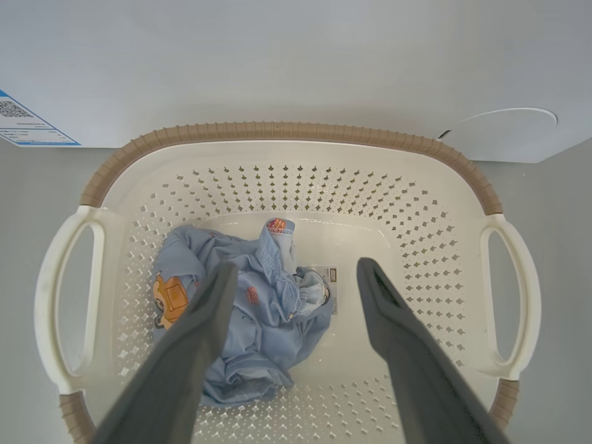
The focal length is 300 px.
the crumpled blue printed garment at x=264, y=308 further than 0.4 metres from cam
No
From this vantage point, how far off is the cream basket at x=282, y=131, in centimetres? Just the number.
20.9
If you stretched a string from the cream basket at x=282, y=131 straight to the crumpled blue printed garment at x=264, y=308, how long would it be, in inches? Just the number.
5.7
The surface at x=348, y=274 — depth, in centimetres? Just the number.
31.5
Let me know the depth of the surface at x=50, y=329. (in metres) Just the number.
0.167
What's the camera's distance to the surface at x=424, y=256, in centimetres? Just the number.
26.8
